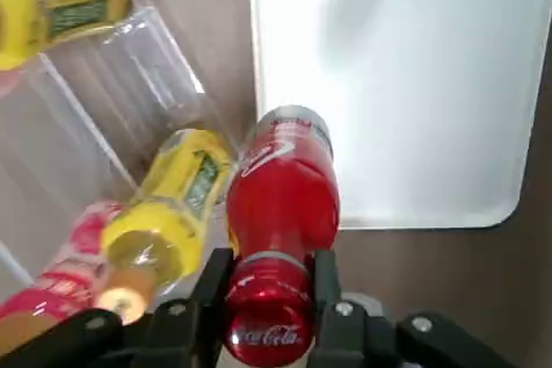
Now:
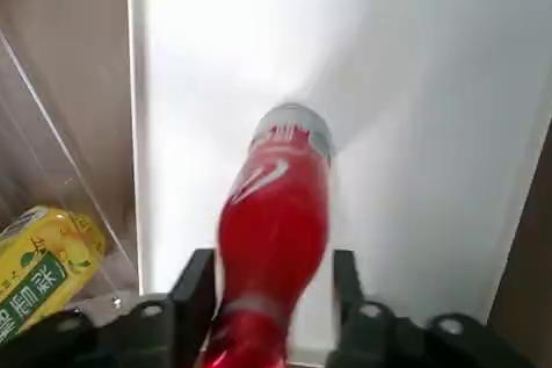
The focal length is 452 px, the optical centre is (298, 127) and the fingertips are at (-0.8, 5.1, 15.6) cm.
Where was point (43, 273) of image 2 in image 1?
[208, 167]
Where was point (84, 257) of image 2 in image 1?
[225, 158]
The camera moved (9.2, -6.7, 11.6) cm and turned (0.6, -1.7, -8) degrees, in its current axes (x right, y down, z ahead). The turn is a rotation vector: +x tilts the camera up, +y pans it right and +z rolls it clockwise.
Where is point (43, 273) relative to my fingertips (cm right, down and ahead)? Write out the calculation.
Match in image 1: (208, 167)
Lens distortion: small
Corrected for the turn = (208, 167) rotated by (-0.6, 1.7, 8) degrees = (217, 160)
Disparity in x = 217 - 43 = 174 px
Pixels from centre = 217 - 298 = -81 px
Depth = (focal length · move right - pixels from centre · move ahead) / disparity = (452 · 9.2 - (-81) · 11.6) / 174 = (4158.4 - (-939.6)) / 174 = 5098 / 174 = 29.3 cm
Right of the camera ≈ -16.8 cm
Down from the camera ≈ 9.6 cm
Offset = (right, down, depth) - fingertips = (-16.8, 9.6, 29.3) - (-0.8, 5.1, 15.6) = (-16.0, 4.5, 13.7) cm
Between the fingers? no
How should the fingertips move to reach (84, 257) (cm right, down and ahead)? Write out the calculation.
Match in image 1: (225, 158)
Lens distortion: small
Corrected for the turn = (225, 158) rotated by (-0.6, 1.7, 8) degrees = (235, 153)
Disparity in x = 235 - 84 = 151 px
Pixels from centre = 235 - 298 = -63 px
Depth = (focal length · move right - pixels from centre · move ahead) / disparity = (452 · 9.2 - (-63) · 11.6) / 151 = (4158.4 - (-730.8)) / 151 = 4889.2 / 151 = 32.4 cm
Right of the camera ≈ -15.6 cm
Down from the camera ≈ 9.4 cm
Offset = (right, down, depth) - fingertips = (-15.6, 9.4, 32.4) - (-0.8, 5.1, 15.6) = (-14.8, 4.3, 16.8) cm
Between the fingers? no
